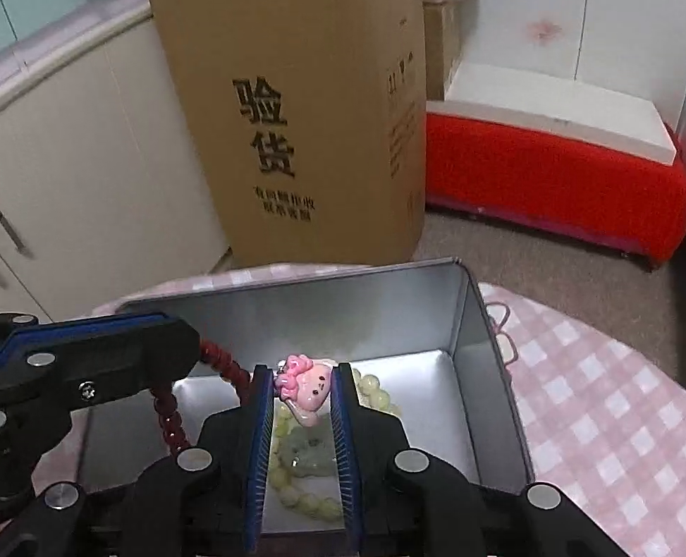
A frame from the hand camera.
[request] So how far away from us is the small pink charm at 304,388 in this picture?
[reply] 12.7cm.
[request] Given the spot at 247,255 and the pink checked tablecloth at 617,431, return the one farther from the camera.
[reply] The spot at 247,255.
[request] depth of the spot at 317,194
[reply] 88.7cm.
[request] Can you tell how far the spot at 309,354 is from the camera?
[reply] 20.4cm.
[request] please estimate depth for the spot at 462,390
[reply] 19.7cm.
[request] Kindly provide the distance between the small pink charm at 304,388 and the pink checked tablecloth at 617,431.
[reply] 15.7cm.
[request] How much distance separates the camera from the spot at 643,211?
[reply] 94.3cm.
